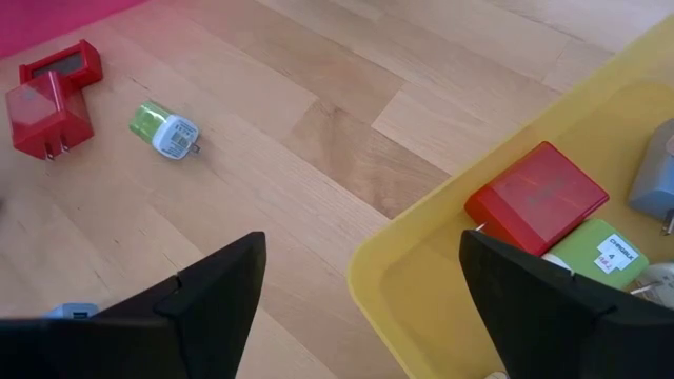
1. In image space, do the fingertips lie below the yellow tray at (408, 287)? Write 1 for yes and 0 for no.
0.
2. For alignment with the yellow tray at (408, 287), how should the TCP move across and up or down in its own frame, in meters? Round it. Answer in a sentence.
The sideways and vertical offset from the gripper's axis to the yellow tray at (408, 287) is 0.03 meters right and 0.07 meters down.
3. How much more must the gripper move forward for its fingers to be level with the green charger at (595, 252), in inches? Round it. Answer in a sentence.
Counting only the direction the gripper points, the green charger at (595, 252) is ahead of the jaw tips by 2 inches.
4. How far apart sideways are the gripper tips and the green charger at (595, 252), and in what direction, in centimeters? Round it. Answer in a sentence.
Taken left-right from the claw, the green charger at (595, 252) is located 12 centimeters right.
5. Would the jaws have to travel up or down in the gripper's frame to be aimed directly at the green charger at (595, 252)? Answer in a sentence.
In the gripper's frame, pointing straight at the green charger at (595, 252) requires the gripper to move down.
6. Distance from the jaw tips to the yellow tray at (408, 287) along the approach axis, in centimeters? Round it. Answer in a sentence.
The approach depth from the fingertips to the yellow tray at (408, 287) is about 7 centimeters.
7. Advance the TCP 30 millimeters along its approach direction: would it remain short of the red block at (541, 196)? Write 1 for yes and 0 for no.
1
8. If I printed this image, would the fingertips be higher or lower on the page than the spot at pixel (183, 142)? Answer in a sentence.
In the image, the fingertips appear lower than the spot at pixel (183, 142).
